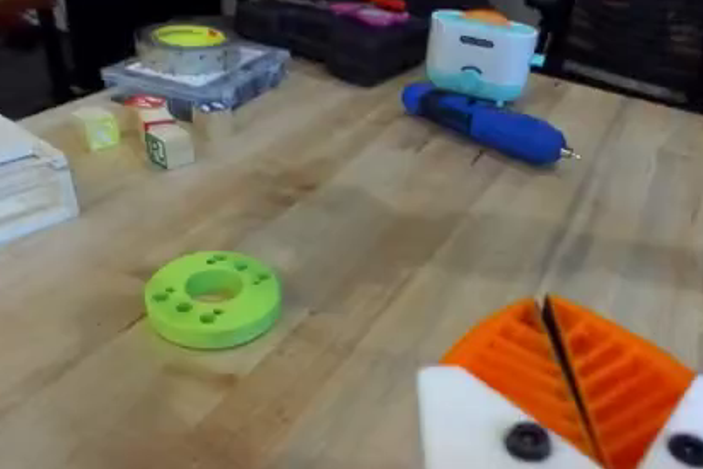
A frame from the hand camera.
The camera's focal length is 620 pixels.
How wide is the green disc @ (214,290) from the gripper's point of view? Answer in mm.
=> ~86 millimeters
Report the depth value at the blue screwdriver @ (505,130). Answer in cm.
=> ~66.5 centimeters
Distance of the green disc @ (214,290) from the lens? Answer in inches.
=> ~17.3 inches
